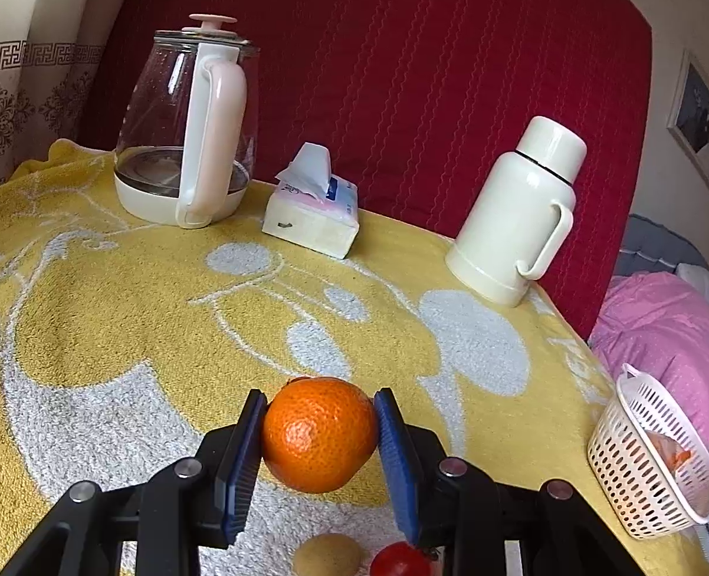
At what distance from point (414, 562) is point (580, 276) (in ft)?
4.03

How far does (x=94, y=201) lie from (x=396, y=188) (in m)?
0.73

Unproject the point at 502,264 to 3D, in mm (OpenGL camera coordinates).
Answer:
(186, 31, -429)

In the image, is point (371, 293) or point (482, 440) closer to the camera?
point (482, 440)

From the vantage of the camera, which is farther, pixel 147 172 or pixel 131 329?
pixel 147 172

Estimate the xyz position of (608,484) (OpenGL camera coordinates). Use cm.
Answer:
(21.8, -15.8, -21.5)

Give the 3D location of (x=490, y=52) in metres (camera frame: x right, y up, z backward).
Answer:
(0.401, 0.668, -0.822)

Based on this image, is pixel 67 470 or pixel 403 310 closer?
pixel 67 470

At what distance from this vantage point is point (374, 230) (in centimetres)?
47.0

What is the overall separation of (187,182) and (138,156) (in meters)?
0.07

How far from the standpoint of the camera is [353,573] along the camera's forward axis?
0.12m

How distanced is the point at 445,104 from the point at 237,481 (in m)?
0.98

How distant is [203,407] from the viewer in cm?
17.5

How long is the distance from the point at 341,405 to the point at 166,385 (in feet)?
0.41

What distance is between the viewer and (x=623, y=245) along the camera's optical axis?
1.29 meters

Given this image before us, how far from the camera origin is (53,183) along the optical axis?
26.2 centimetres

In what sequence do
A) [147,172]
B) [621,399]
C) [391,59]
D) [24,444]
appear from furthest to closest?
1. [391,59]
2. [147,172]
3. [621,399]
4. [24,444]

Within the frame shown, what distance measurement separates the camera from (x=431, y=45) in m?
0.79

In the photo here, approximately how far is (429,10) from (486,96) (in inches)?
11.31

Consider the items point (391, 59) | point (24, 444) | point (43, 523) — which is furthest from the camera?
point (391, 59)

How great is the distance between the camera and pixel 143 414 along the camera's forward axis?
154mm

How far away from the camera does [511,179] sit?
40.0 centimetres

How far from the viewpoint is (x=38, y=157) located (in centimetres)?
50.4
